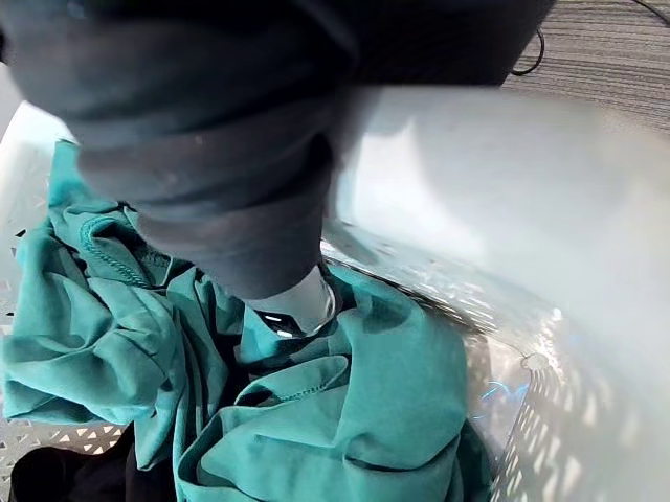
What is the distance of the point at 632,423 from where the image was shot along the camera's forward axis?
3.97 inches

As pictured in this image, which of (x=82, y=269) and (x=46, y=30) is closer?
(x=46, y=30)

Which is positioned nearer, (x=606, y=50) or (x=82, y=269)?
(x=82, y=269)

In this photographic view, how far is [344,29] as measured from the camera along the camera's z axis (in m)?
0.049

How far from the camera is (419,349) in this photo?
13.6cm

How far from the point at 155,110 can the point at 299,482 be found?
14.6cm

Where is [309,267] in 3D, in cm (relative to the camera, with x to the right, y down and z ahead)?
(-0.5, 0.1, 8.5)

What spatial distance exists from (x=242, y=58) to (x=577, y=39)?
0.847 m

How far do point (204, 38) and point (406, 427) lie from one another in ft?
0.495

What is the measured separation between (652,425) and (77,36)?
0.527 ft

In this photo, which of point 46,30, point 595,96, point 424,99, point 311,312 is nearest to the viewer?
point 46,30

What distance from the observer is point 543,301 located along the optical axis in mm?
86

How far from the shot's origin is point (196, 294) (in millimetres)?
151

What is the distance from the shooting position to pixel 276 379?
0.124m

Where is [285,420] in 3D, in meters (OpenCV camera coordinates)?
(-0.019, 0.070, 0.141)

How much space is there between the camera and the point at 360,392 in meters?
0.136

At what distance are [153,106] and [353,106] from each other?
0.152ft

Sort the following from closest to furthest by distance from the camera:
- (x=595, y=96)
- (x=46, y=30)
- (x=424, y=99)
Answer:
(x=46, y=30)
(x=424, y=99)
(x=595, y=96)

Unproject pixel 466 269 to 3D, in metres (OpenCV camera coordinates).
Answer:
(0.039, 0.002, 0.088)

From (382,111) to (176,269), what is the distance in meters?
0.124

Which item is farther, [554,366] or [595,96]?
[595,96]

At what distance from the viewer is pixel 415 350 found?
0.136 m

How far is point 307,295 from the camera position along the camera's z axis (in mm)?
111
